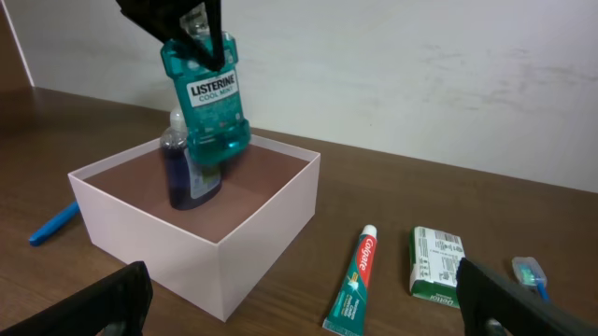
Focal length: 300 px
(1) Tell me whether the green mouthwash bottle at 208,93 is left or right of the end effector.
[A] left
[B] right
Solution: A
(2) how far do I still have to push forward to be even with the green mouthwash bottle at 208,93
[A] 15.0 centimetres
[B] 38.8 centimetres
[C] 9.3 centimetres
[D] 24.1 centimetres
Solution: D
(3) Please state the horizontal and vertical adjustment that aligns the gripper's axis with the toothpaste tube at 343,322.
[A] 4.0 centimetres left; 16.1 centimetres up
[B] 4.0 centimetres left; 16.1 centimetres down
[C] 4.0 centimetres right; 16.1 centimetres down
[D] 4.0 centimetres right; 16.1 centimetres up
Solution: C
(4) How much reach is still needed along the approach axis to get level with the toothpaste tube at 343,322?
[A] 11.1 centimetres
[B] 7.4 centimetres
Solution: A
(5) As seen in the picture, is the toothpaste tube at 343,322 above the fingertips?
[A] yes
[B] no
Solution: B
